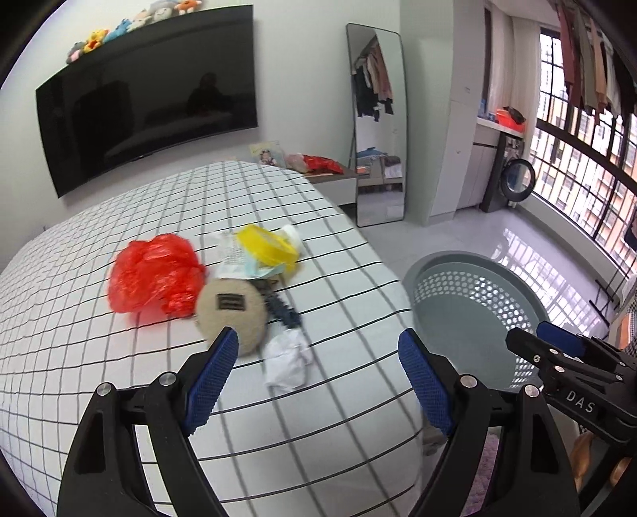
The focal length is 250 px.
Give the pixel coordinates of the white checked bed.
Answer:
(100, 378)

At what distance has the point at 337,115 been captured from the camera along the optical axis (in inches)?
53.38

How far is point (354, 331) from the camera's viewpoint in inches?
8.84

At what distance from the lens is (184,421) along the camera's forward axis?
0.055 m

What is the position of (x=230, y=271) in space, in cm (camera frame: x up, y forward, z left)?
(-0.5, 22.0, 8.3)

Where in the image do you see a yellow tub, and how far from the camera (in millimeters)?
(267, 245), 241 millimeters

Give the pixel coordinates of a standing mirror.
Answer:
(378, 119)

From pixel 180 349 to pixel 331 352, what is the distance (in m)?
0.149

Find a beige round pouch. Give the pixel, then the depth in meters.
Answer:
(231, 304), 0.191 meters

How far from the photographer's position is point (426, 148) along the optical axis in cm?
141.6

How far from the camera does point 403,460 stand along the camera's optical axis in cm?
13.2

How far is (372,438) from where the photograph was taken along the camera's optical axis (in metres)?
0.148

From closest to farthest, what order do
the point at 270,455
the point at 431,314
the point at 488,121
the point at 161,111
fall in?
1. the point at 270,455
2. the point at 431,314
3. the point at 161,111
4. the point at 488,121

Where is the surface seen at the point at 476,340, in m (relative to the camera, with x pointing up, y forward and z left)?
(-0.145, 0.389, -0.309)

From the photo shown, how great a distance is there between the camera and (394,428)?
0.153 m

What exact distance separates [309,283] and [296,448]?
6.87 inches

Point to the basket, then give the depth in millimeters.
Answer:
(478,263), 356 millimeters

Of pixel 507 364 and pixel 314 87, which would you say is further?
pixel 314 87

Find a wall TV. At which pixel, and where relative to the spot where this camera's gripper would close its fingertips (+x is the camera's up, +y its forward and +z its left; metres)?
[151, 92], offset (0.953, 0.673, 0.879)

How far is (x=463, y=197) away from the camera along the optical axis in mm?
1789

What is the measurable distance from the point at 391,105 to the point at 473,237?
3.825ft

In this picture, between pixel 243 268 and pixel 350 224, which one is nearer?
pixel 243 268

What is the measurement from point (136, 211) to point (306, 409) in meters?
0.547
